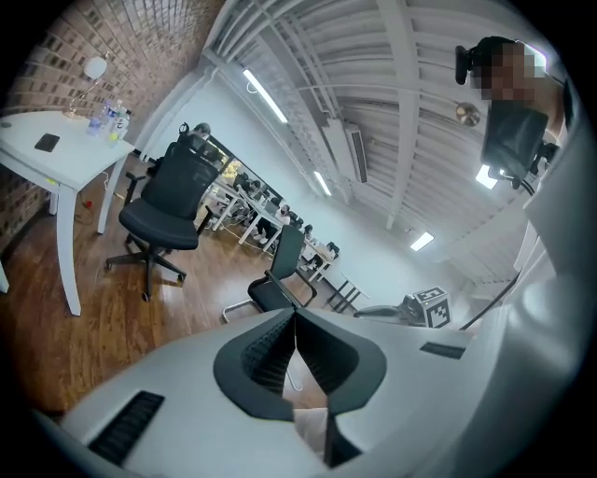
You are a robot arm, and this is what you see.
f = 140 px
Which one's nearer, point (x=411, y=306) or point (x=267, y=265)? point (x=411, y=306)
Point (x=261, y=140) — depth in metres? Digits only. 3.61
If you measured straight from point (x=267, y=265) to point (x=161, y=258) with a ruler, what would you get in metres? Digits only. 1.92
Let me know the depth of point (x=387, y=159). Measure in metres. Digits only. 2.20
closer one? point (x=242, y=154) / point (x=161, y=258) point (x=161, y=258)
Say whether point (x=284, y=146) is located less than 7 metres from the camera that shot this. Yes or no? Yes.
